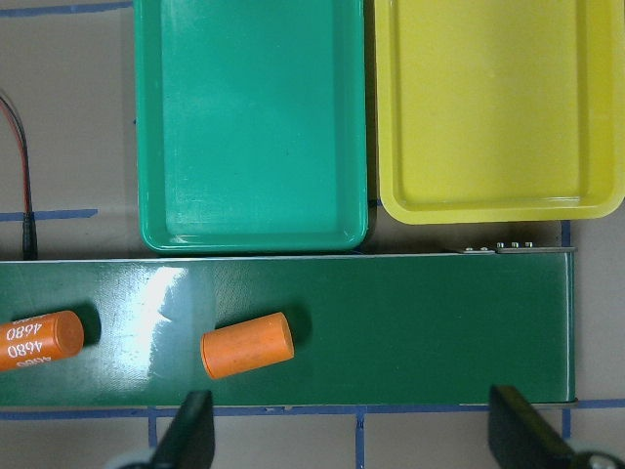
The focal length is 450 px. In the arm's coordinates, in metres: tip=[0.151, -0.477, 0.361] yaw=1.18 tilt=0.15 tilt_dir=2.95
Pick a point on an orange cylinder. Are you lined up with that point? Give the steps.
Orange cylinder: at (259, 342)
Where the gripper would land: (337, 302)
Gap right in the picture ≈ -0.076 m
Gap up in the picture ≈ -0.034 m
Picture right, in the arm's axes = (cos(yaw), sin(yaw)) = (cos(1.18), sin(1.18)) = (0.381, 0.925)
Picture up, in the arm's axes = (-sin(yaw), cos(yaw)) = (-0.925, 0.381)
Move = gap right × picture right + gap up × picture up = -0.076 × (0.381, 0.925) + (-0.034) × (-0.925, 0.381) = (0.002, -0.083) m
Target = tip + move = (0.151, -0.477) + (0.002, -0.083) = (0.153, -0.560) m
Length of the move = √(0.002² + (-0.083)²) = 0.083 m
Lined up (within 0.02 m)? 0.083 ≥ 0.02, so no
